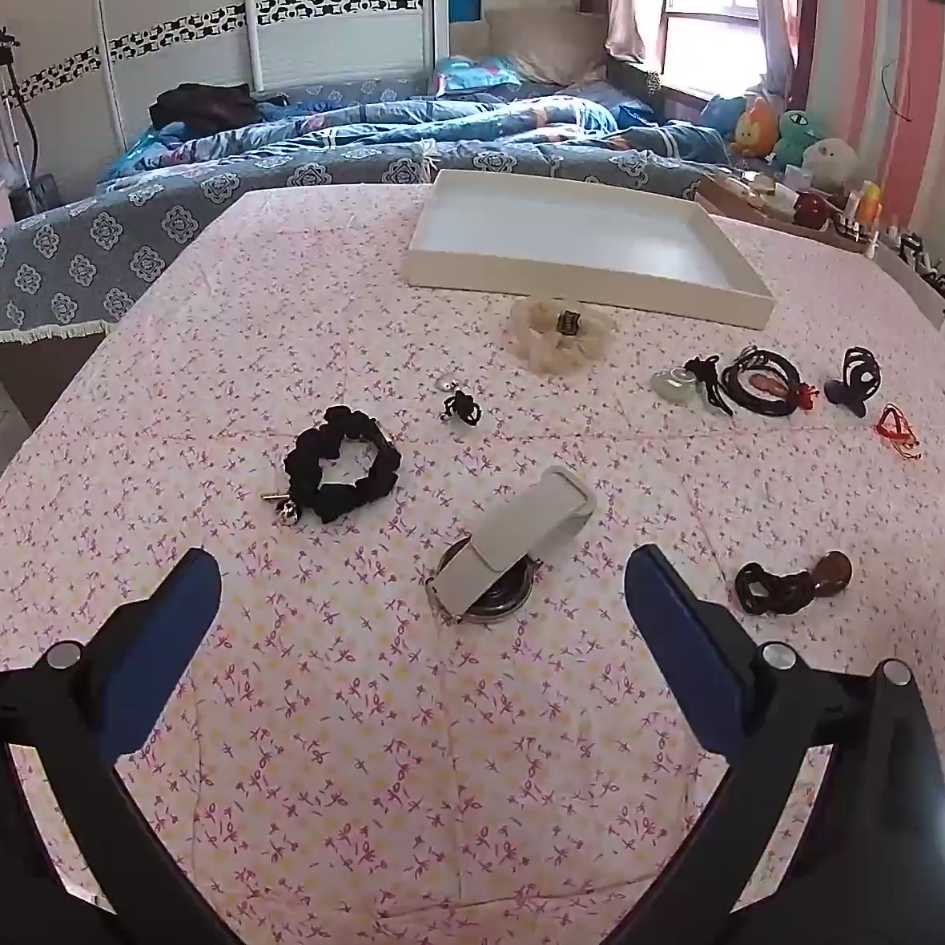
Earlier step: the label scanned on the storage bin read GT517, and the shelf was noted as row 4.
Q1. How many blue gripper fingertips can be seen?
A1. There are two blue gripper fingertips.

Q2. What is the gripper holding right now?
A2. The gripper is not holding anything.

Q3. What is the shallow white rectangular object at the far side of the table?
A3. It is an empty white tray, like a box lid.

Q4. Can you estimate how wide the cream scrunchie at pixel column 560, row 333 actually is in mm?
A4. around 71 millimeters

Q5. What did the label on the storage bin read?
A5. The storage bin label read GT517.

